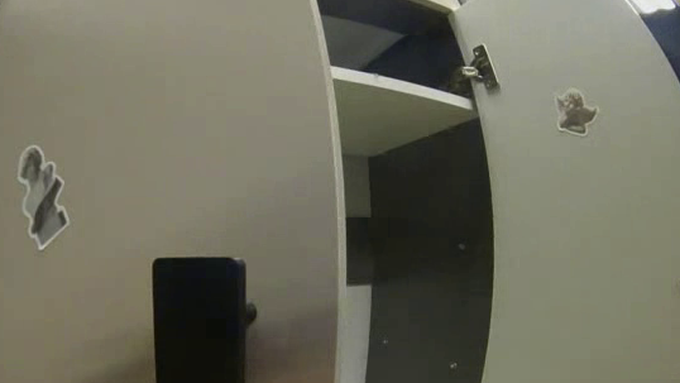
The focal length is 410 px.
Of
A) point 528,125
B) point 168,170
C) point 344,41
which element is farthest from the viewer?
point 344,41

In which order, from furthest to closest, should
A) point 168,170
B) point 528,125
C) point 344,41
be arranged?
1. point 344,41
2. point 528,125
3. point 168,170

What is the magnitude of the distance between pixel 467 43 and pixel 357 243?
0.349m

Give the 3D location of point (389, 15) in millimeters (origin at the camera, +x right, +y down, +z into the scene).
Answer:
(79, -245, 459)

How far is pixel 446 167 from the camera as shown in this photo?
467mm

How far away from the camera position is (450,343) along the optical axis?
0.420 m

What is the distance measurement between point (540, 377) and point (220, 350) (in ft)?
1.062

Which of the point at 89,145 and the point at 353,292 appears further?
the point at 353,292

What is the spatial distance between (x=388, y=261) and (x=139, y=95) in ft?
1.482

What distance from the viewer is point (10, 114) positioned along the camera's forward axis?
158mm

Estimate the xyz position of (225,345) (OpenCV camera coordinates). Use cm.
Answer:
(-3.1, 5.0, 10.4)

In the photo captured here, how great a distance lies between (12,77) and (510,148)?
399mm

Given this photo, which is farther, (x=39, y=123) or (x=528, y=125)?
(x=528, y=125)

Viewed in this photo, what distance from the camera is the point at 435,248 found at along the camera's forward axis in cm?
47.3

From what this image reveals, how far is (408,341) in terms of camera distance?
485mm

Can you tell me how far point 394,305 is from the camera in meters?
0.528

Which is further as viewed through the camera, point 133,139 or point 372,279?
point 372,279

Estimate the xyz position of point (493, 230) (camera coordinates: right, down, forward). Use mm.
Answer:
(158, 36, 391)

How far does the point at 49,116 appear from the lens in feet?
0.522

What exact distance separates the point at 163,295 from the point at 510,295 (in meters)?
0.341

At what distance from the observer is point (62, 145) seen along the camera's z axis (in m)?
0.157

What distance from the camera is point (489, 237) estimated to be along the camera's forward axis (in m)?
0.395

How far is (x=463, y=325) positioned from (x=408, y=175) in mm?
223
